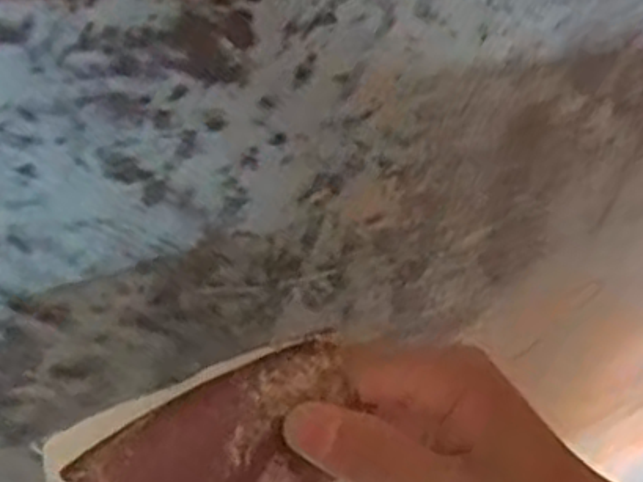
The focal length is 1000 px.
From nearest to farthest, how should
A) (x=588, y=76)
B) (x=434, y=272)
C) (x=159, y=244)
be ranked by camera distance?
(x=159, y=244)
(x=588, y=76)
(x=434, y=272)

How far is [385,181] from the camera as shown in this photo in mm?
418

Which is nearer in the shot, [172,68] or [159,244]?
[172,68]

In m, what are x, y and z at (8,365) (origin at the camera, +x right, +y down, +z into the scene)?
(-0.118, 0.047, 0.378)

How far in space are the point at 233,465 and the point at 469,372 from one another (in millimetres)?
88

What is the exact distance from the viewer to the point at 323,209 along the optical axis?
0.41 metres

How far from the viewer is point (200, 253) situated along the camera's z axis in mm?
390

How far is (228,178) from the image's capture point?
36.9 centimetres

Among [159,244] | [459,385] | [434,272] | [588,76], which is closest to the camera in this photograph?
[459,385]

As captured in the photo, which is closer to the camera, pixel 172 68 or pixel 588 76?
pixel 172 68

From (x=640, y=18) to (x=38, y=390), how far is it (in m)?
0.29

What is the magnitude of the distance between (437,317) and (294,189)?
13.7 centimetres

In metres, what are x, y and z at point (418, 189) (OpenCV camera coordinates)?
(0.042, -0.022, 0.431)

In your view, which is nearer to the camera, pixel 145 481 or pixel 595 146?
pixel 145 481

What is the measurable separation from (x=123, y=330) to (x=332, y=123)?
4.56 inches

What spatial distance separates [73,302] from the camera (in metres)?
0.37

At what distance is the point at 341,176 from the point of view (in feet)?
1.31

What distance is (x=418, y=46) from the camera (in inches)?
14.66

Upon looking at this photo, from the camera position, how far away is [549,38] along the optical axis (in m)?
0.40

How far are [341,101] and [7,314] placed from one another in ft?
0.47

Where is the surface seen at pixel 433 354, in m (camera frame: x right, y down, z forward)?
(0.039, 0.039, 0.344)

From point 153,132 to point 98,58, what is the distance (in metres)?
0.04

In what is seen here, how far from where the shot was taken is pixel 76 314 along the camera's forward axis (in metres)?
0.38
